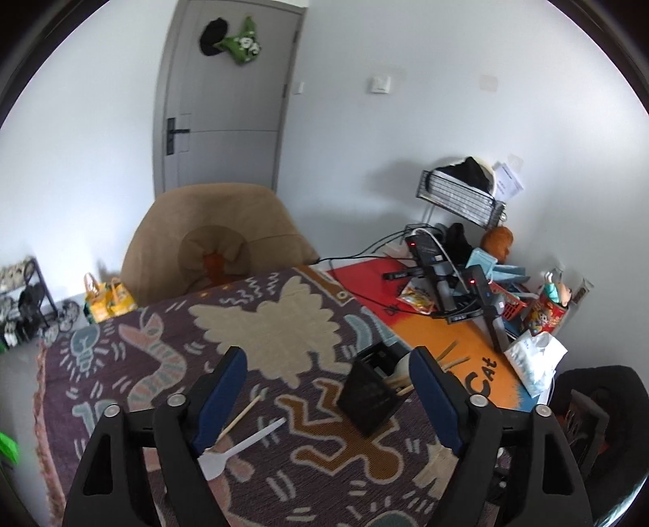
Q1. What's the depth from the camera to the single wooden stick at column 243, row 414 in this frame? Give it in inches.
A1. 11.6 inches.

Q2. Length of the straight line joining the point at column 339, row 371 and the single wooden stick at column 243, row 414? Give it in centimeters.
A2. Straight line: 16.8 centimeters.

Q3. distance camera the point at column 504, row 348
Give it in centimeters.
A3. Roughly 45.5 centimeters.

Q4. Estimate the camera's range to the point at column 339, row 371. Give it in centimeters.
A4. 38.7 centimeters or so.

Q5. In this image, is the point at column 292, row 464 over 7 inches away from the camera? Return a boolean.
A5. True

